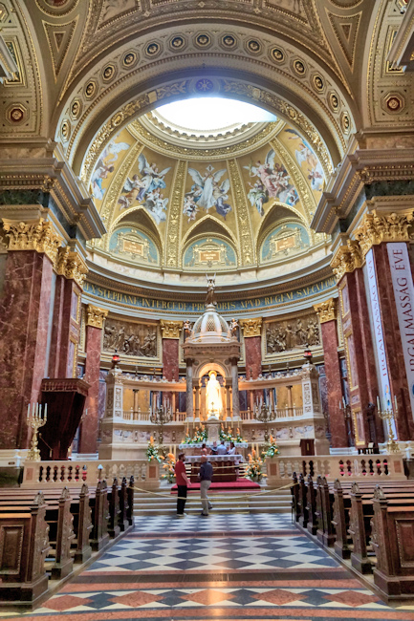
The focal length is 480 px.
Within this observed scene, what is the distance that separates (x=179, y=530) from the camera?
30.7ft

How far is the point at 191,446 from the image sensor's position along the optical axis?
1828cm

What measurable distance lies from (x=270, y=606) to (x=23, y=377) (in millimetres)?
10289

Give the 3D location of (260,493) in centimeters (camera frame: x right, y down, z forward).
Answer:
(142, 484, 1260)

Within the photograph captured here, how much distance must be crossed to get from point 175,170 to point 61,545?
84.5ft

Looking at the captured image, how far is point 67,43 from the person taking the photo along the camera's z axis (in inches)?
608

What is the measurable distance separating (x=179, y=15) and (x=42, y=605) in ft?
56.9

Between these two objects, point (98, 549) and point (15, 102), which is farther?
point (15, 102)

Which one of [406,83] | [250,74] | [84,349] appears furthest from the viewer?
[84,349]

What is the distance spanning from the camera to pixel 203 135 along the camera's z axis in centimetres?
2855

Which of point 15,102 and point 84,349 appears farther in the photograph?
point 84,349

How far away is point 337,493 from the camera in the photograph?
6719 mm

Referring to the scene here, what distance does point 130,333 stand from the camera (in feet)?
87.0

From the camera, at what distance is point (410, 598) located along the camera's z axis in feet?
15.1

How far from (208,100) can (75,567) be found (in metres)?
26.8

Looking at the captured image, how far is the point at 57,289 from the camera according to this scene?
16.1m

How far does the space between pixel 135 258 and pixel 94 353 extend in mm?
6965

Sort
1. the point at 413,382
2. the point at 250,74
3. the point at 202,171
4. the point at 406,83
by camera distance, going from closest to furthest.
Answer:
1. the point at 413,382
2. the point at 406,83
3. the point at 250,74
4. the point at 202,171

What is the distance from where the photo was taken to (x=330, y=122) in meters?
17.6

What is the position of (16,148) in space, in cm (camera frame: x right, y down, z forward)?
(-604, -515, 1513)

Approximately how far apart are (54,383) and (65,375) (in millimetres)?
2164

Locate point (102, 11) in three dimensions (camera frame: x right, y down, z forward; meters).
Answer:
(-3.37, -9.67, 15.42)

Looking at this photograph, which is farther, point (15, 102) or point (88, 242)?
point (88, 242)
